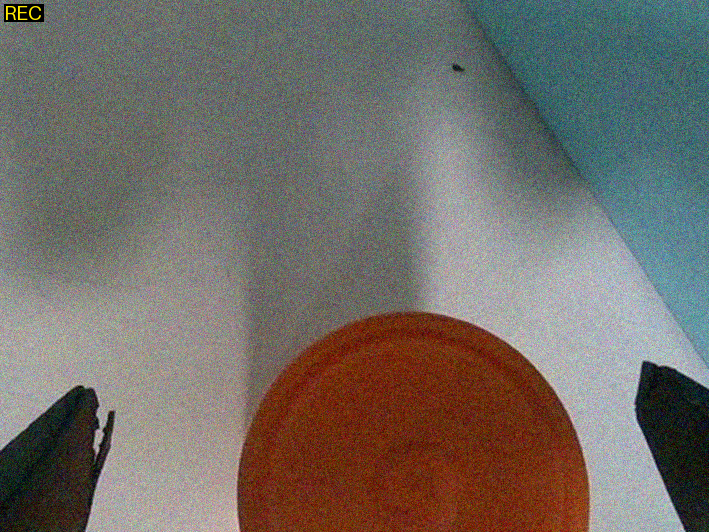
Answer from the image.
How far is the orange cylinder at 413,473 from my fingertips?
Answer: 0.7 inches
